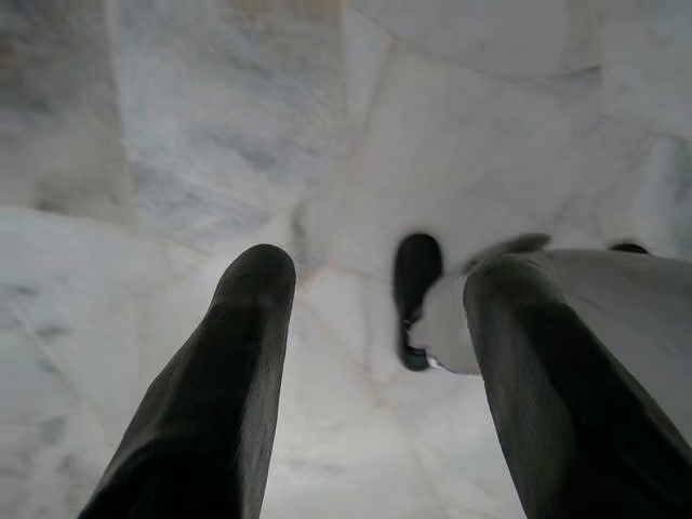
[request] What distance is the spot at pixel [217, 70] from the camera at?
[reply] Relative to the camera, the spot at pixel [217, 70] sits at a depth of 23.2 inches.
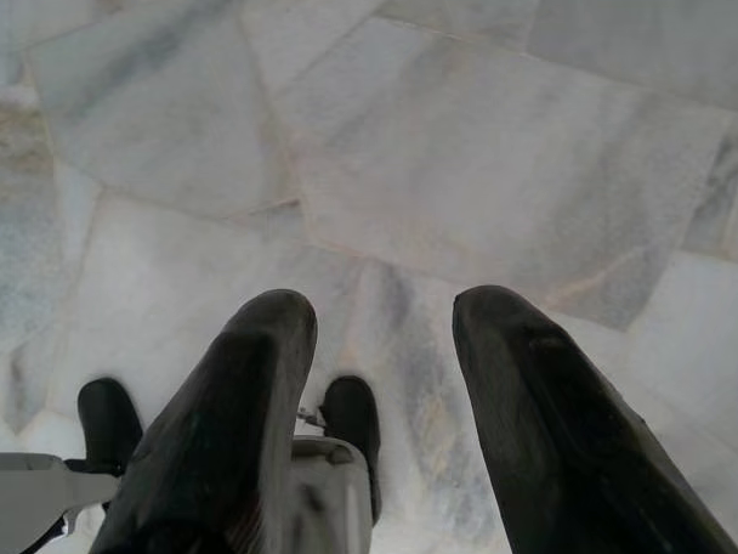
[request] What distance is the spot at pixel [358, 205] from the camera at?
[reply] Relative to the camera, the spot at pixel [358, 205] sits at a depth of 26.4 inches.
